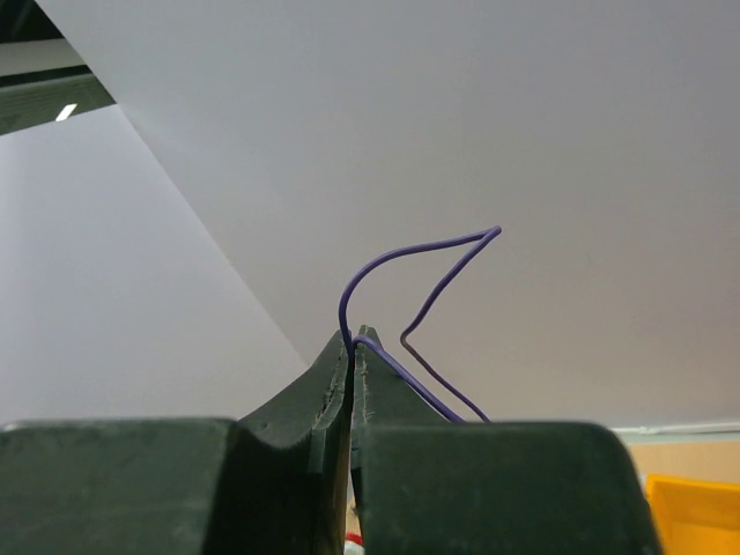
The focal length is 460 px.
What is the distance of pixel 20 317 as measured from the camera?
0.675 m

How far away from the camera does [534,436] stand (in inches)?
1.30

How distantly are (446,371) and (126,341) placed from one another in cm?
58.0

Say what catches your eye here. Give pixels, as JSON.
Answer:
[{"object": "single purple strand", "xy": [439, 243]}]

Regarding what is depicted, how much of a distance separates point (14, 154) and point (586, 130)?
2.822ft

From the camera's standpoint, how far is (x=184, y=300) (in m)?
0.873

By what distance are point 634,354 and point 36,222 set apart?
96.2 cm

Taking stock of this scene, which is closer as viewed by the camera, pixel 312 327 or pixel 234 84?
pixel 234 84

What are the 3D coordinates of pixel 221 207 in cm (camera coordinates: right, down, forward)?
(-30.4, -14.7, 91.8)

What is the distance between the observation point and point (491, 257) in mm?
711

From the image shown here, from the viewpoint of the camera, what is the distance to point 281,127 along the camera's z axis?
75.0 cm

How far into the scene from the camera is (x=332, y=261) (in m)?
0.860

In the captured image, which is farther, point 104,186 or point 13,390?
point 104,186

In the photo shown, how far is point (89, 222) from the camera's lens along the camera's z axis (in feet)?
2.575

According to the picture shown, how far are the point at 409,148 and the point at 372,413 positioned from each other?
2.062ft

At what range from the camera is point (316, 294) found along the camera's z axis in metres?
0.928

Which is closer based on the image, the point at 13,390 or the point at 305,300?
the point at 13,390

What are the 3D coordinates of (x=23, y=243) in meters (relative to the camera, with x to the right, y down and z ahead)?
(-0.545, -0.058, 0.705)
